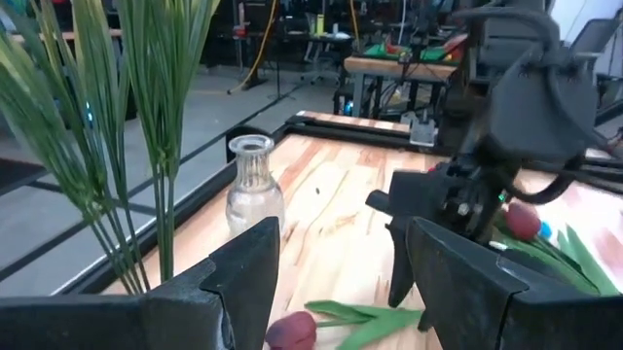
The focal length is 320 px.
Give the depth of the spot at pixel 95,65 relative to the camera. approximately 0.156 m
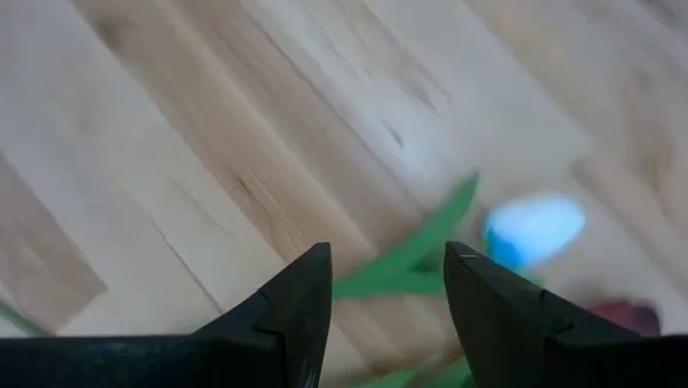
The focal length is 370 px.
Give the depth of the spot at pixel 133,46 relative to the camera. approximately 0.221 m
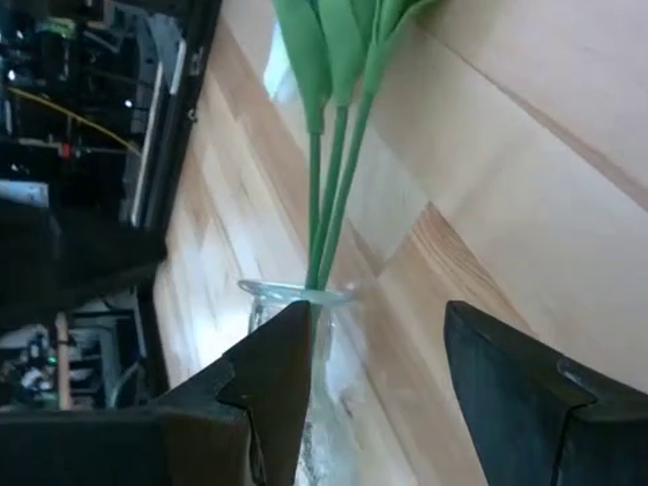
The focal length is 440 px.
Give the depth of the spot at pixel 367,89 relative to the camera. approximately 0.160 m
